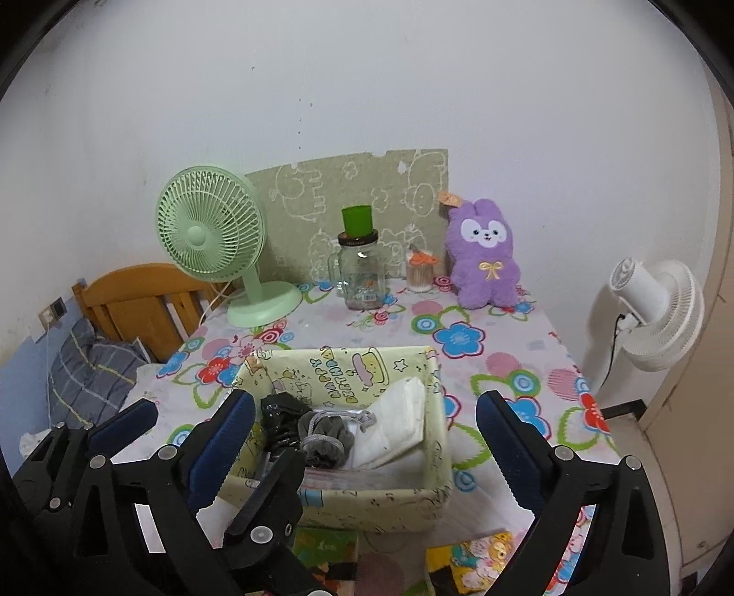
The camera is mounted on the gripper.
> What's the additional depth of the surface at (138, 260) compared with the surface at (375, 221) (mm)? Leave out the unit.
105
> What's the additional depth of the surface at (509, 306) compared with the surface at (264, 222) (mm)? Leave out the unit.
62
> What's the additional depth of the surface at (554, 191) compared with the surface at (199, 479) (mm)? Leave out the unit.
418
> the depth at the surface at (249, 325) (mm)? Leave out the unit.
527
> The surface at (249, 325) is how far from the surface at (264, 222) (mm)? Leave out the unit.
214
